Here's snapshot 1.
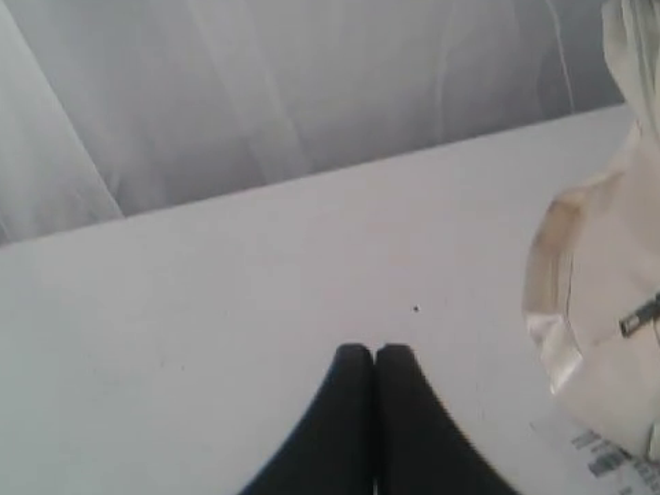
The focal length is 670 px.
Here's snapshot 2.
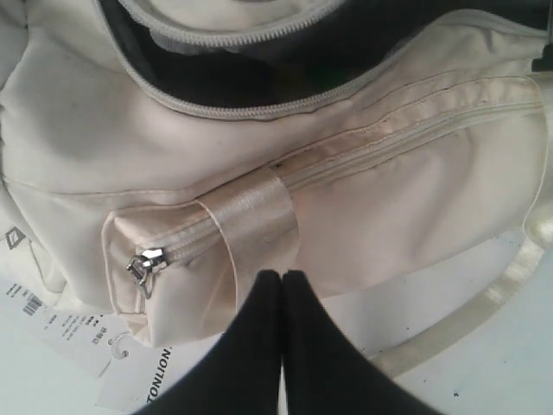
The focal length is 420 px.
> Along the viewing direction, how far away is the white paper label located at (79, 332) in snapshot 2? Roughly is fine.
292 mm
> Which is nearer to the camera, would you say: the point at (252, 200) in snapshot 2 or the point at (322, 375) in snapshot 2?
The point at (322, 375) in snapshot 2
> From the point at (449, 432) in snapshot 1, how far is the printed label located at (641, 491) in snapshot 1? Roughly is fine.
247 mm
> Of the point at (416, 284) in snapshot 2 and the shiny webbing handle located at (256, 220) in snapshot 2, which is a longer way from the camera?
The point at (416, 284) in snapshot 2
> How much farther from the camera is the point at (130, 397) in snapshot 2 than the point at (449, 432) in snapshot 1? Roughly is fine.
191 mm
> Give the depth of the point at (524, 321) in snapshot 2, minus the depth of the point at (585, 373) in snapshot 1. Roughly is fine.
42 mm
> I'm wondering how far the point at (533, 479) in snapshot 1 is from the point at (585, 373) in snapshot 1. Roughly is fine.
64 mm
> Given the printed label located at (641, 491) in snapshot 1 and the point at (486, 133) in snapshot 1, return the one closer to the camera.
The printed label located at (641, 491) in snapshot 1
